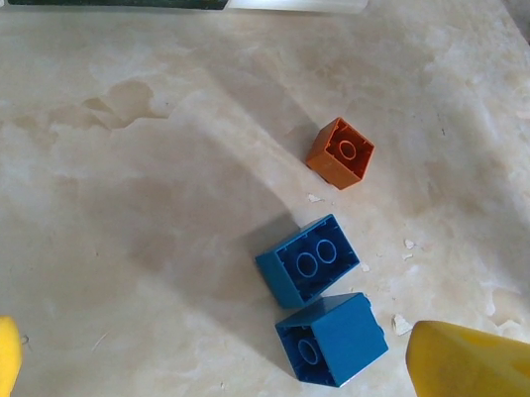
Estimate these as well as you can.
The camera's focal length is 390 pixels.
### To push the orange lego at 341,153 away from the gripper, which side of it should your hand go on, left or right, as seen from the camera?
left

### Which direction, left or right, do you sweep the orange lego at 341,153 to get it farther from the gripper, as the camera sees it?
right

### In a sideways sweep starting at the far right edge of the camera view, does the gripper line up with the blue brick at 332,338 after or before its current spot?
before

